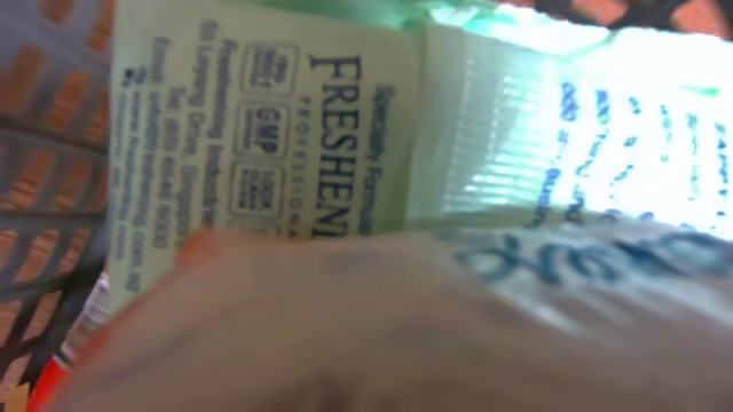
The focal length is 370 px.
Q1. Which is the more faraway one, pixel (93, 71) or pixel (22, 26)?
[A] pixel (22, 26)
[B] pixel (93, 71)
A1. B

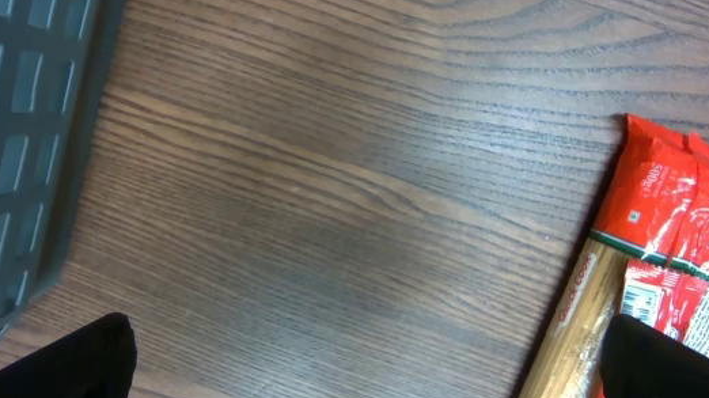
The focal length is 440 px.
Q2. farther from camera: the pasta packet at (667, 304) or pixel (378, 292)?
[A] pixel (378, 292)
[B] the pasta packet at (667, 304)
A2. A

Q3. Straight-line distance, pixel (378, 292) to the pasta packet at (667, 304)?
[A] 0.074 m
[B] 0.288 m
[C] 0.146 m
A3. C

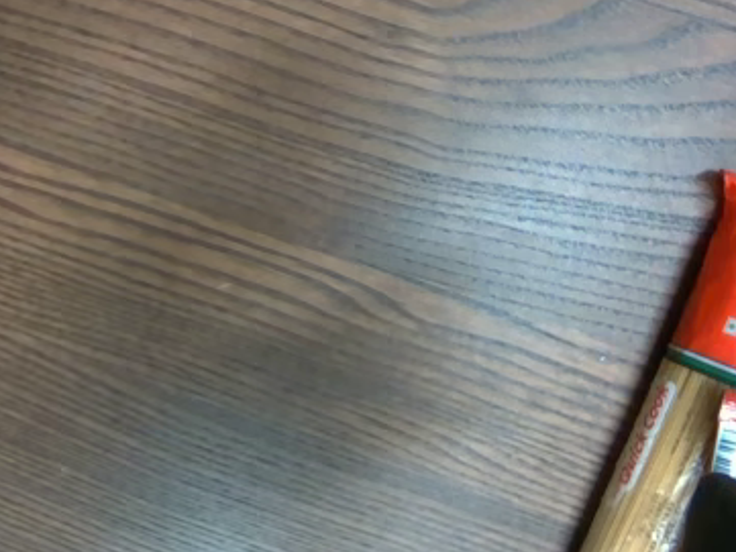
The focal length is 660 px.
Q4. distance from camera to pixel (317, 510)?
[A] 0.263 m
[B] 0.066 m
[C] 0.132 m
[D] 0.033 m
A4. A

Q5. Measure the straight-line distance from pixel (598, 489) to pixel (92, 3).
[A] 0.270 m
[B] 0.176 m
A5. A

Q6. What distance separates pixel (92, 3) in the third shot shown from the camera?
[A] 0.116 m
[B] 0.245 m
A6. B

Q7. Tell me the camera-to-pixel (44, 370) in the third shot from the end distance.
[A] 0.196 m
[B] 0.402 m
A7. A

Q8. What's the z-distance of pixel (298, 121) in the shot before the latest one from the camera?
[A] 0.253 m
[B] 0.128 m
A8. A

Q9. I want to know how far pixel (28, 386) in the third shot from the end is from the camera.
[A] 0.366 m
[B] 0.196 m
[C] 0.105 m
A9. B

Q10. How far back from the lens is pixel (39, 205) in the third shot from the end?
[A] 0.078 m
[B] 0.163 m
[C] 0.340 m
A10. B

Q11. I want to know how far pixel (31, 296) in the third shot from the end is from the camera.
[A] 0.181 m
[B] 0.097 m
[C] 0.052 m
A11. A

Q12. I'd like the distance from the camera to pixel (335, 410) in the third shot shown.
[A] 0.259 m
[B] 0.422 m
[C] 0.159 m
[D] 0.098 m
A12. A

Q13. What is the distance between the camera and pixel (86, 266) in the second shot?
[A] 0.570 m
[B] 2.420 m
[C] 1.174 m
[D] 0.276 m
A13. D

